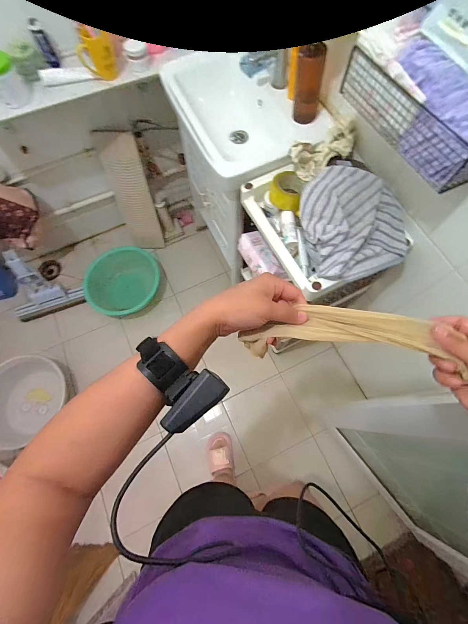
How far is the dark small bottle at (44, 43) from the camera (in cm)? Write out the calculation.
Opposite edges: (31, 17), (56, 68)
Real size ≈ 15.0 cm
Size in pixels = √((56 - 31)² + (68 - 17)²) = 57 px
Focal length ≈ 280 px
Distance from the camera = focal length × real size / size in pixels = 280 × 15.0 / 57 = 73.7 cm
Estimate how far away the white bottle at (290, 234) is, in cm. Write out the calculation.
Opposite edges: (288, 210), (293, 257)
Real size ≈ 12.0 cm
Size in pixels = √((293 - 288)² + (257 - 210)²) = 47 px
Distance from the camera = focal length × real size / size in pixels = 280 × 12.0 / 47 = 71.5 cm
